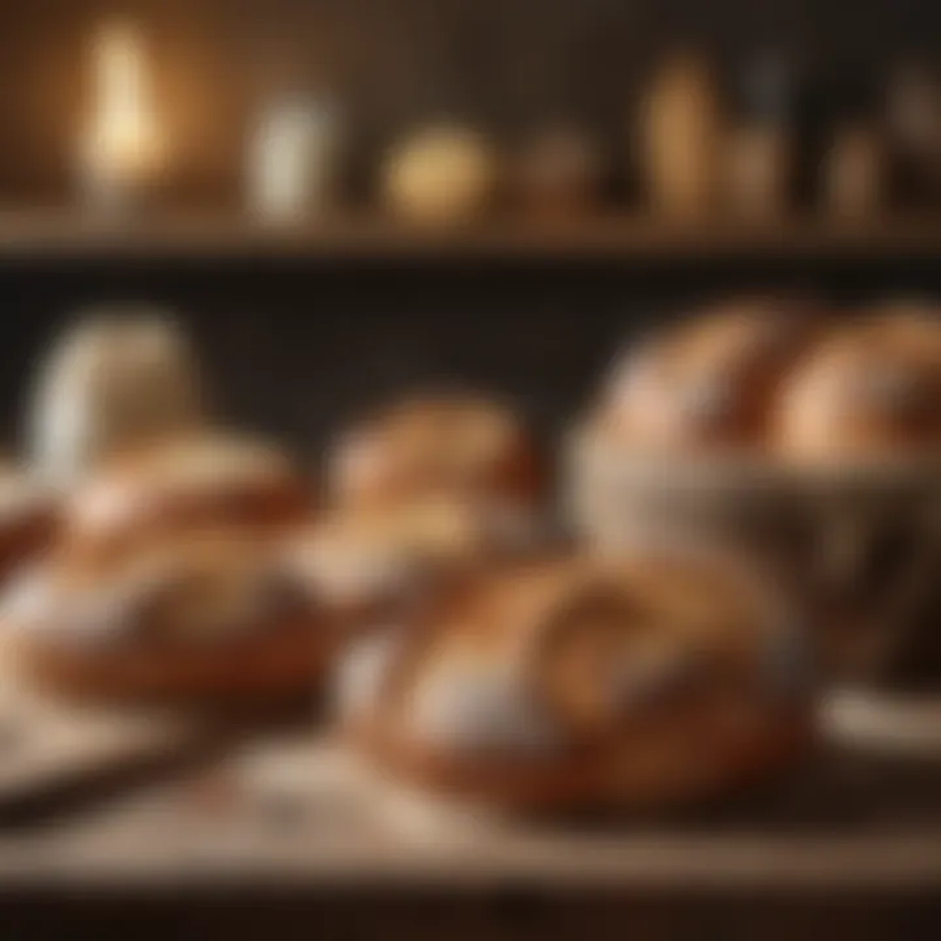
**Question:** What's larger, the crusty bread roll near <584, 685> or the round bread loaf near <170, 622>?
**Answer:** The crusty bread roll

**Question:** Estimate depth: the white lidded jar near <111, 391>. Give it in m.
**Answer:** Approx. 2.07 m

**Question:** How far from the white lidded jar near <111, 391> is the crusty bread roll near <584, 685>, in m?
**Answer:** Approx. 0.78 m

